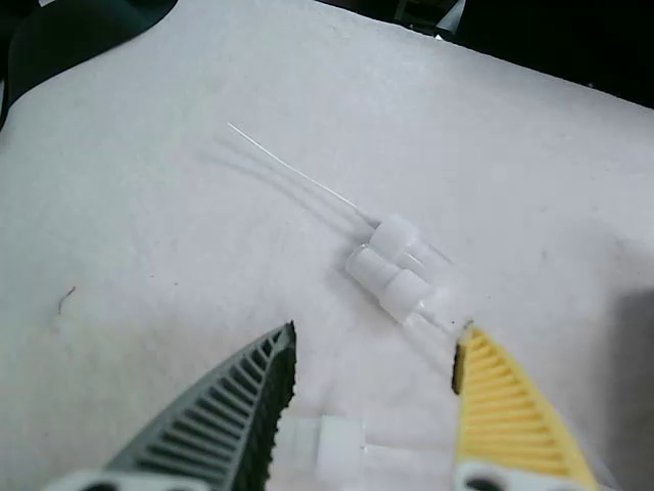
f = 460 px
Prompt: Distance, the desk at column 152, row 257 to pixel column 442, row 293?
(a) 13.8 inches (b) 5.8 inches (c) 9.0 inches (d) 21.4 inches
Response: b

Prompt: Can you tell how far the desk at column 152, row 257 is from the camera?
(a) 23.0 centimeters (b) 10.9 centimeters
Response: a

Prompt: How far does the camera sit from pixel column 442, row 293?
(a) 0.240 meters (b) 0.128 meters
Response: a

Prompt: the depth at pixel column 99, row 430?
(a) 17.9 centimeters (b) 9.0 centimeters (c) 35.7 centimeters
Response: a

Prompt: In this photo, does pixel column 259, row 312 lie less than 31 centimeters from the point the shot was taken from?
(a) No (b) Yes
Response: b

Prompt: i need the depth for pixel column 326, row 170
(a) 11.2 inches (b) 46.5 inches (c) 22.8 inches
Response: a

